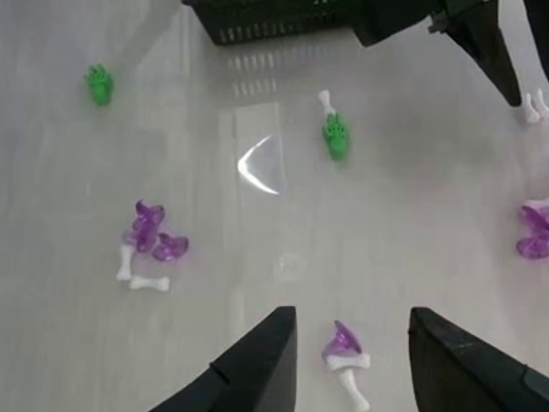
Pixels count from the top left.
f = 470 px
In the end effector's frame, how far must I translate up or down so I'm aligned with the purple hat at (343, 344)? Down 90 millimetres.
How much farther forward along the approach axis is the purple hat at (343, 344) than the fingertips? 142 millimetres.
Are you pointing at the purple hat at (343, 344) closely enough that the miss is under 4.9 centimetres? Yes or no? No.
